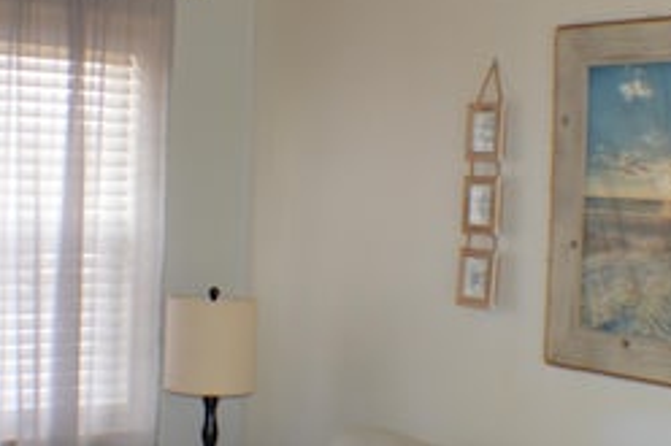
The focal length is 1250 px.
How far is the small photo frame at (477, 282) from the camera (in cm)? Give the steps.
Endpoints: (477, 249), (477, 308)
True size ≈ 17.9 cm
Size in pixels = 308 - 249 = 59 px
Depth = focal length · true size / size in pixels = 1250 · 17.9 / 59 = 379.2 cm
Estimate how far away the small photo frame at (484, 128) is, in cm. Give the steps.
Endpoints: (484, 104), (484, 157)
True size ≈ 15.9 cm
Size in pixels = 157 - 104 = 53 px
Depth = focal length · true size / size in pixels = 1250 · 15.9 / 53 = 375.0 cm
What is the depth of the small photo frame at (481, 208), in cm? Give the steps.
Endpoints: (483, 177), (481, 232)
True size ≈ 16.6 cm
Size in pixels = √((483 - 481)² + (232 - 177)²) = 55 px
Depth = focal length · true size / size in pixels = 1250 · 16.6 / 55 = 377.3 cm
